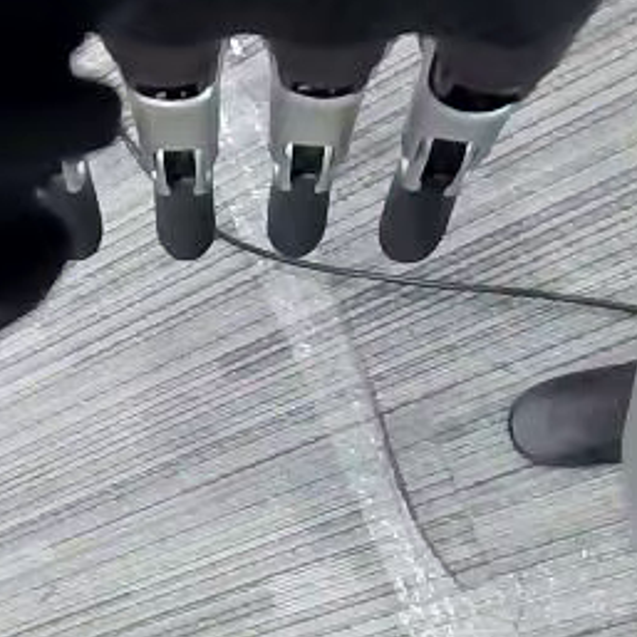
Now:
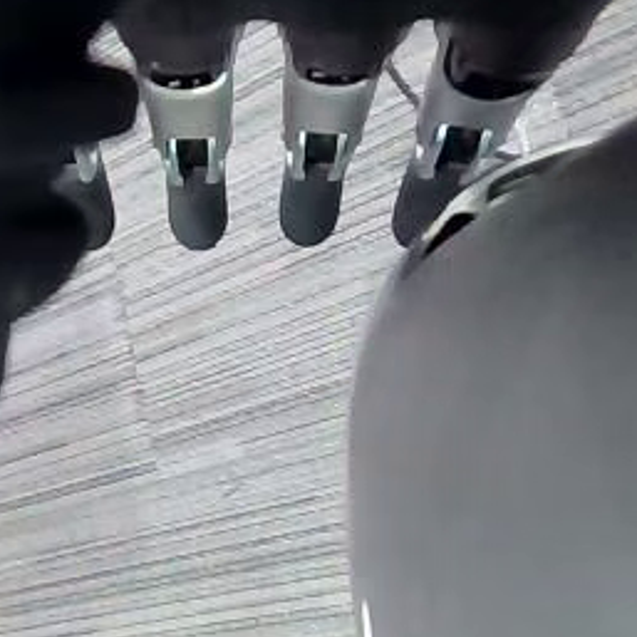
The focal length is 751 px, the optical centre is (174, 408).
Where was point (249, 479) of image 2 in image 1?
[63, 581]
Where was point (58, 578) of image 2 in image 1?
out of view
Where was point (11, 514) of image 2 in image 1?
out of view
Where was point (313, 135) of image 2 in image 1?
on the gripper
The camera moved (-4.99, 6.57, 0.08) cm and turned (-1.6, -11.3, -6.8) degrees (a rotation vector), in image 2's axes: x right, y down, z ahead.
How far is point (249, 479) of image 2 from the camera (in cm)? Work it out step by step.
In image 1: (63, 581)
Lens distortion: small
Without the rotation = (63, 581) rotated by (1.6, 11.3, 6.8) degrees = (194, 552)
Shift in y = 552 - 479 = 73 px
Pixels from centre = 552 - 408 = 144 px
Depth = (focal length × move down - pixels from centre × move ahead) / shift = (751 × 6.57 - 144 × 0.08) / 73 = (4934.07 - 11.52) / 73 = 4922.55 / 73 = 67.4 cm
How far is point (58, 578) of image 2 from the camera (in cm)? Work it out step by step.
In image 1: out of view, so can't triangulate
Depth by eye ≈ 78.0 cm
